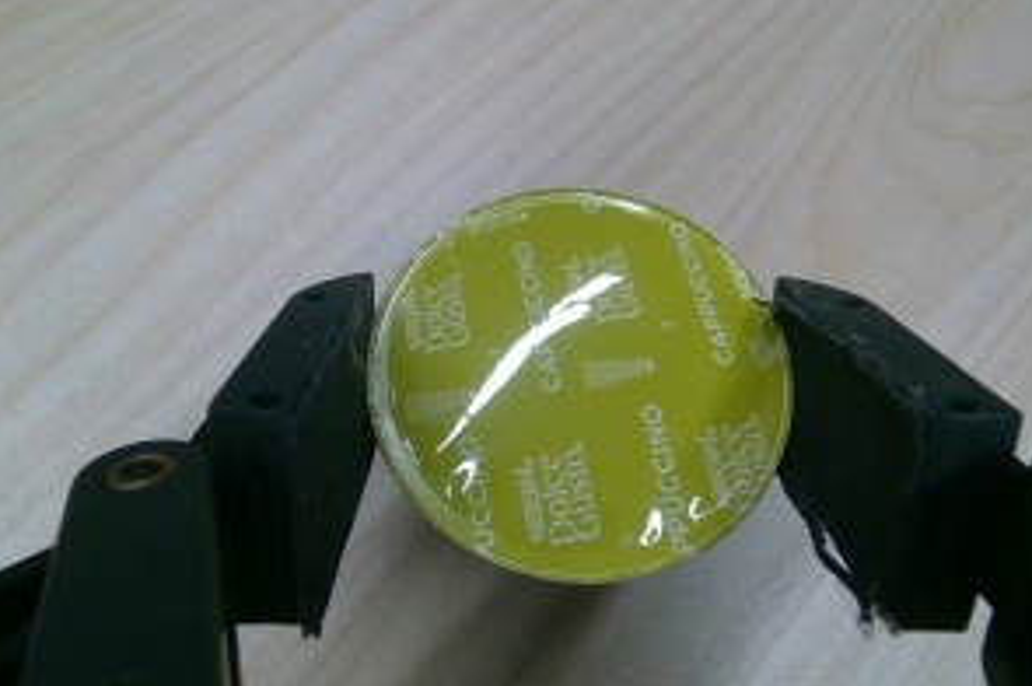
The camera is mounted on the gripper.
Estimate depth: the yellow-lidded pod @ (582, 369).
8.4 cm

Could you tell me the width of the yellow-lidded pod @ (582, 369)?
4.7 cm

